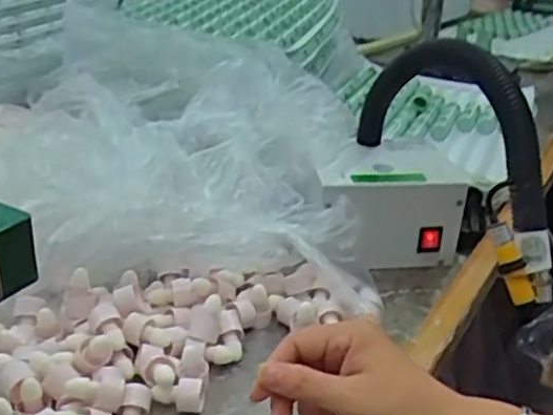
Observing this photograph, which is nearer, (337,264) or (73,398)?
(73,398)

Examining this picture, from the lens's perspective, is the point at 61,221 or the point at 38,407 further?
the point at 61,221

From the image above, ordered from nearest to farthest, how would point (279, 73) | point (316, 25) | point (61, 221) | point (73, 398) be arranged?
point (73, 398) < point (61, 221) < point (279, 73) < point (316, 25)

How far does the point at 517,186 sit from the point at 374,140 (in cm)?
24.0

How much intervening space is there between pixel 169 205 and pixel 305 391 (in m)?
0.251

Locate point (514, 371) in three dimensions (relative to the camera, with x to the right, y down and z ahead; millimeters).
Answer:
(338, 233, 981)

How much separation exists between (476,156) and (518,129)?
0.423m

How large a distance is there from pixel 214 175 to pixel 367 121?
0.190 m

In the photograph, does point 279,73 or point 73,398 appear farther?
point 279,73

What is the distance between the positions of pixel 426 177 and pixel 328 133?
0.380 ft

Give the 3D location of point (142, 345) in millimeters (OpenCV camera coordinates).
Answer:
(-112, 115, 584)

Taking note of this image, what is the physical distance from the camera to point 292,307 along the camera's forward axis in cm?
65.2

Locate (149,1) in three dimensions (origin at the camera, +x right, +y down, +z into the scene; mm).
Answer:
(-212, -343, 1172)

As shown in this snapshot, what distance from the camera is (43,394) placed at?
21.02 inches

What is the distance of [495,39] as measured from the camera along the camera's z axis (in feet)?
5.438

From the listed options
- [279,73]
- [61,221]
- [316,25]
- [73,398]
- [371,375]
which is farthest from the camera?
[316,25]

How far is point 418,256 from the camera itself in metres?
0.752

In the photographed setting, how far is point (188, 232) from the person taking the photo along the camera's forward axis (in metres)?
0.620

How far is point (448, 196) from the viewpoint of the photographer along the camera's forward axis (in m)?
0.731

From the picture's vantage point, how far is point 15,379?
1.791ft

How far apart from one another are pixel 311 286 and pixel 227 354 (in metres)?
0.131

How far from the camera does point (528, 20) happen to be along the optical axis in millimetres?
1763

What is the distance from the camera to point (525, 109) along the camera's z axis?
0.564m
